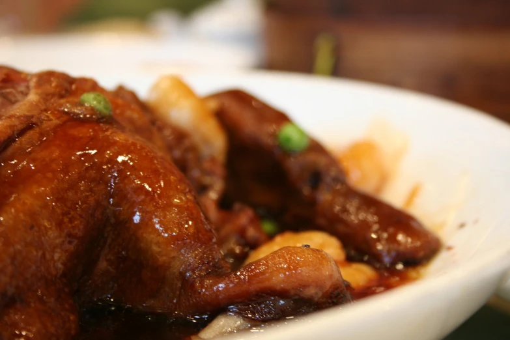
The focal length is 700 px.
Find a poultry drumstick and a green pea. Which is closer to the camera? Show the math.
Poultry drumstick: at (311, 188), depth ≈ 24.0 cm
Green pea: at (97, 103), depth ≈ 18.3 cm
Comparison: 18.3 < 24.0
Closer: green pea
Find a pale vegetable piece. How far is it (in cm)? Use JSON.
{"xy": [301, 241], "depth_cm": 21.3}
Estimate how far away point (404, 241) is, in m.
0.212
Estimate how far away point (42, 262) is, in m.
0.164
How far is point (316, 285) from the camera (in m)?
0.167
